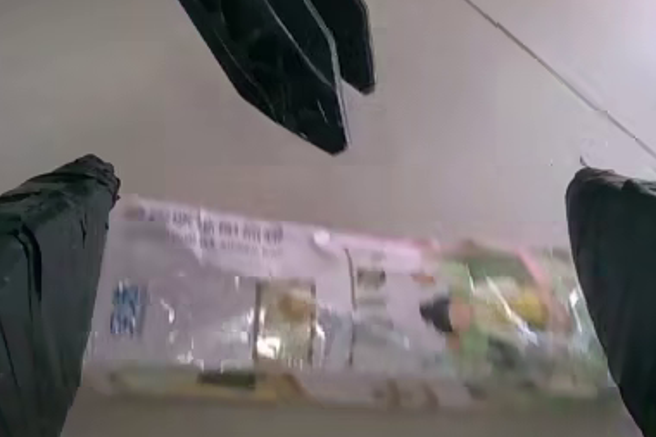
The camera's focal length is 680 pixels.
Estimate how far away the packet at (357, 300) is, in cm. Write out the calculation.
True size ≈ 5.9 cm
Edges: (345, 405), (365, 235)
Apparent size = √((365 − 345)² + (405 − 235)²) = 171 px
Depth = focal length × true size / apparent size = 680 × 5.9 / 171 = 23.5 cm
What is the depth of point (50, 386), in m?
0.078
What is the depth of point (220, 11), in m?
0.183
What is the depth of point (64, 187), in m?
0.091
